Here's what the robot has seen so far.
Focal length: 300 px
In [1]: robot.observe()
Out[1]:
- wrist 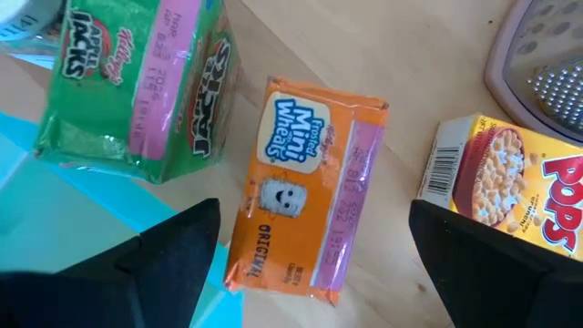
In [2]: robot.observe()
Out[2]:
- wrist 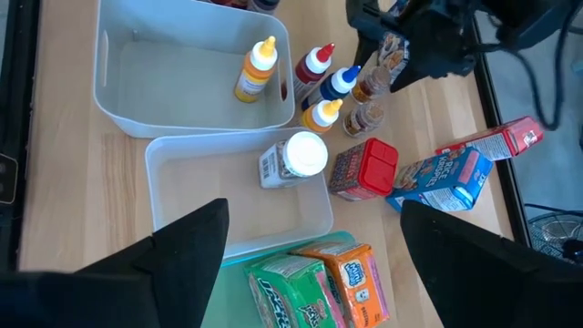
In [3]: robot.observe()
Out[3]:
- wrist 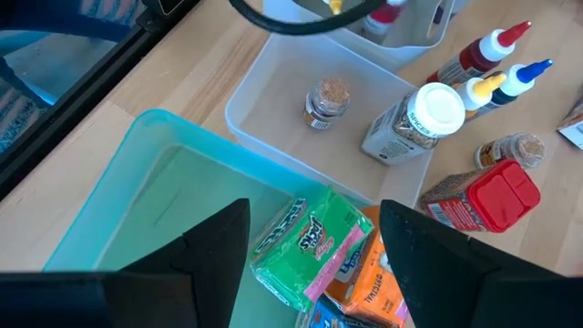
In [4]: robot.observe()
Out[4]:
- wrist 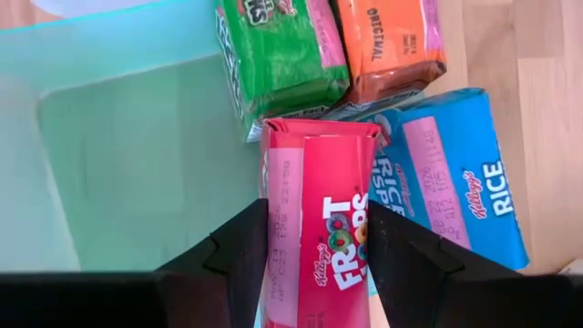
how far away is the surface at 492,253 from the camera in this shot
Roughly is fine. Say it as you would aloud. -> One hundred millimetres
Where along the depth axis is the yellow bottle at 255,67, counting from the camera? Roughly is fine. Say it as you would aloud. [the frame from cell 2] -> Three hundred nineteen millimetres
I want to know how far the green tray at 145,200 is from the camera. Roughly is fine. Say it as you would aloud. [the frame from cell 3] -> Two hundred eighty-four millimetres
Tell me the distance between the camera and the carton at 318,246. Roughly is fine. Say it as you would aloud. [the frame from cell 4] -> Ninety millimetres
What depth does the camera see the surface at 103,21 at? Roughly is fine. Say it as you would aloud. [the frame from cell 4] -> One hundred fifty-five millimetres
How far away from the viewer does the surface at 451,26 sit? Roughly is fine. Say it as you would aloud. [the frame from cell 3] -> Four hundred one millimetres
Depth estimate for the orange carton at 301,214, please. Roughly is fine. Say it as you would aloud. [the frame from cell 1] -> Ninety-one millimetres
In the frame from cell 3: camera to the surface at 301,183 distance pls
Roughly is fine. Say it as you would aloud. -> Two hundred sixty-four millimetres
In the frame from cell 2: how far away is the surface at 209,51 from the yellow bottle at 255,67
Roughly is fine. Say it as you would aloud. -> One hundred fourteen millimetres
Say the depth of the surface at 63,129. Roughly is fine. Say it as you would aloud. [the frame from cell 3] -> Two hundred eighty-six millimetres
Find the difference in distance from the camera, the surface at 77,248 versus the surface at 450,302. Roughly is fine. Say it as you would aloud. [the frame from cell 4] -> One hundred fifty millimetres
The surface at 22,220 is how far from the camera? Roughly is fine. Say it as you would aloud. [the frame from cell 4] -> One hundred ninety-nine millimetres
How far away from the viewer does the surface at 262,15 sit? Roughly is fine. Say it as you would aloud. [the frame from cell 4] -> Ninety-eight millimetres
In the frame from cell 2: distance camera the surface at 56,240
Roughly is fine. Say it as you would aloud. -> Two hundred ninety-one millimetres
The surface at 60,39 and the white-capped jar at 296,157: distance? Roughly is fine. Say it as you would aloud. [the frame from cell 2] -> Three hundred four millimetres
